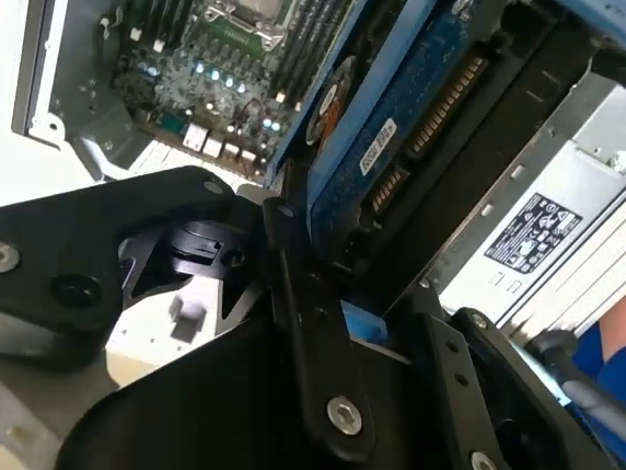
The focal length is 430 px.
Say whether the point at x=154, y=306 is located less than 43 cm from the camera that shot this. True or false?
False.
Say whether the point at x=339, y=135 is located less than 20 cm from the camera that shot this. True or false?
True.
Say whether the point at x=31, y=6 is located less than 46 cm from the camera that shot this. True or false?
True.
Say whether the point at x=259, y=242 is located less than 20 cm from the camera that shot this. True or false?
True.
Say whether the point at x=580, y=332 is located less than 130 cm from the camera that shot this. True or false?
True.
